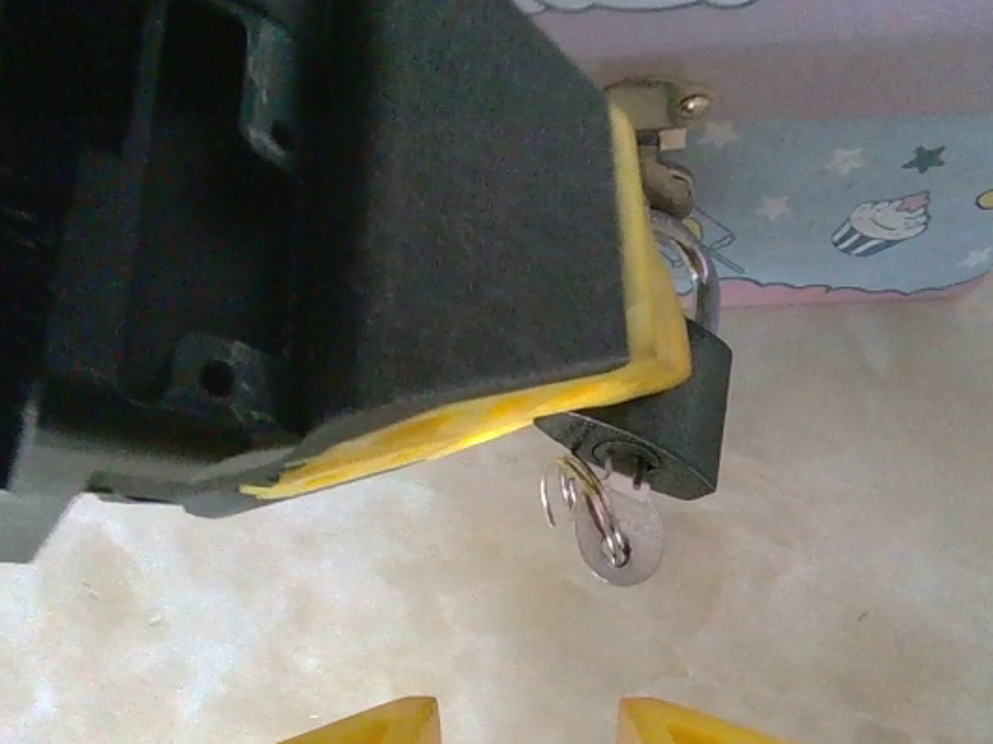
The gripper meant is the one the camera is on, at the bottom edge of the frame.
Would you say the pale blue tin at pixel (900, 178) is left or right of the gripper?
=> Right, judging by the image.
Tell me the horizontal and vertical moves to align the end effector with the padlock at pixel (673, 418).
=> Translate 2.2 cm right and 3.0 cm up.
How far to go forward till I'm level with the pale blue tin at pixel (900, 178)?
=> I'd say 7.0 cm.
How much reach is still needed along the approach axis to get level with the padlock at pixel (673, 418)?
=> Still 3.3 cm.
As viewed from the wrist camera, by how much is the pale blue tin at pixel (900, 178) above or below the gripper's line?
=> Move 6.1 cm up.
